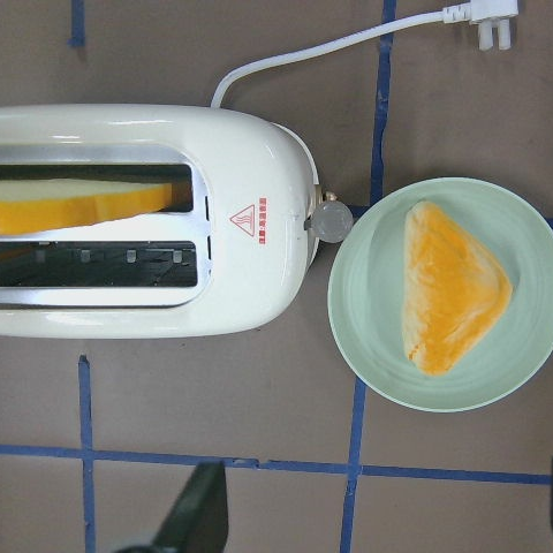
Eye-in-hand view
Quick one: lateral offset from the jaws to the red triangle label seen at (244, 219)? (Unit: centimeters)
left: 6.8 centimeters
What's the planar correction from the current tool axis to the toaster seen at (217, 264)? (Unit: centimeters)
left: 8.4 centimeters and up: 5.1 centimeters
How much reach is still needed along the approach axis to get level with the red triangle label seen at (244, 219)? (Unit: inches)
5.4 inches
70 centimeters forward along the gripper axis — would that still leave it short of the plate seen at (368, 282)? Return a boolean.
false
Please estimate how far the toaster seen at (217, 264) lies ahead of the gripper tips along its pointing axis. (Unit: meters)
0.139 meters
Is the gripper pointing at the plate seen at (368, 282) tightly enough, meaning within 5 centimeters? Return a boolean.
true
